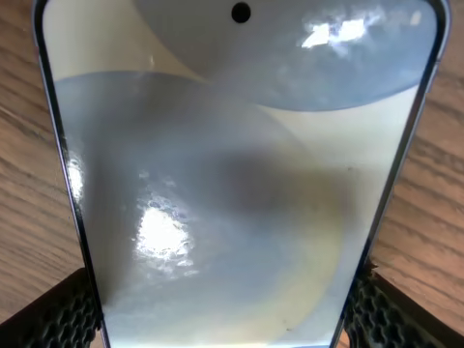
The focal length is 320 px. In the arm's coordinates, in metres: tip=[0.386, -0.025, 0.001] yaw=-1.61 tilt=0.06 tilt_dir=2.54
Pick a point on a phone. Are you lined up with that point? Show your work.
Phone: at (238, 164)
Spot straight below the gripper: (206, 285)
Offset right in the image ~ 0.007 m
Offset up in the image ~ 0.044 m
Image right, in the arm's axes = (cos(yaw), sin(yaw)) = (cos(-1.61), sin(-1.61)) = (-0.039, -0.999)
Image up, in the arm's axes = (-sin(yaw), cos(yaw)) = (0.999, -0.039)
Move = offset right * image right + offset up * image up = 0.007 * (-0.039, -0.999) + 0.044 * (0.999, -0.039) = (0.044, -0.009) m
New position = tip + move = (0.386, -0.025) + (0.044, -0.009) = (0.430, -0.034) m
Length of the move = sqrt(0.044**2 + (-0.009)**2) = 0.045 m
Lined up (within 0.02 m)? 0.045 >= 0.02, so no
